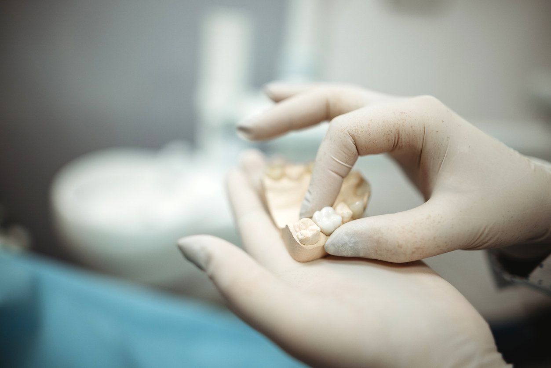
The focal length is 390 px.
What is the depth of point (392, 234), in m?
0.179
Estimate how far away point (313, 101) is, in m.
0.247
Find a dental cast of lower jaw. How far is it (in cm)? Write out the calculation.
Position in the image: (320, 216)
Endpoints: (272, 164), (336, 228)
Size in pixels = √((336 - 272)² + (228 - 164)²) = 91 px
Real size ≈ 4.8 cm
Distance = focal length × real size / size in pixels = 390 × 4.8 / 91 = 20.6 cm
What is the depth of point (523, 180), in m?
0.186
